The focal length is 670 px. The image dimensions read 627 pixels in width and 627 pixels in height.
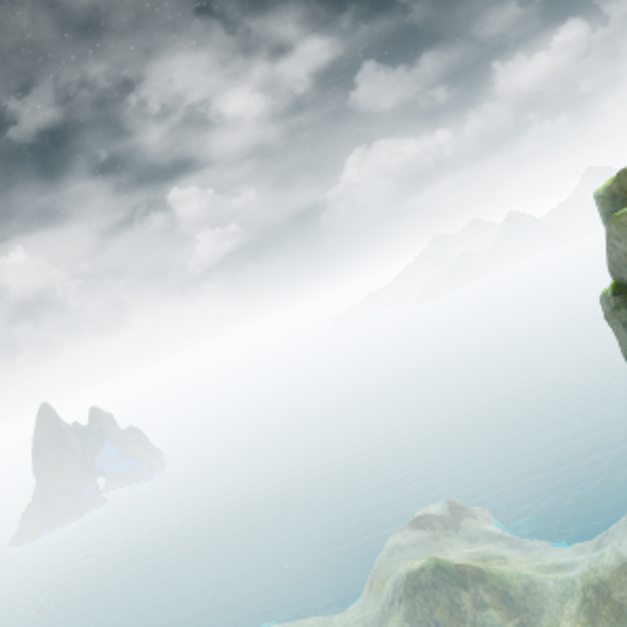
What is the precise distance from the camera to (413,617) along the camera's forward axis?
62.5m

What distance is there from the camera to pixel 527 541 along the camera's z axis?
76.4m

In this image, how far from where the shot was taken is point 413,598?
63.3 metres

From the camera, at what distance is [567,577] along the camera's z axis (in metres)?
61.2

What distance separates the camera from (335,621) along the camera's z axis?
73.4 meters

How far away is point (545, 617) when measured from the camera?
5886 cm

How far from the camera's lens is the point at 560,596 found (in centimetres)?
5923

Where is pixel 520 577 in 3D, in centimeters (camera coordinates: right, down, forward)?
(1595, 2142, 6232)

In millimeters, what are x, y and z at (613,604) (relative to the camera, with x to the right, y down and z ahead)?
(20469, 20605, 55860)

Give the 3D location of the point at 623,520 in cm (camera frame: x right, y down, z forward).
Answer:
(2607, 1781, 6800)

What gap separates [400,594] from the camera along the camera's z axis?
216ft

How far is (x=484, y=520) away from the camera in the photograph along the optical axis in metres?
81.7
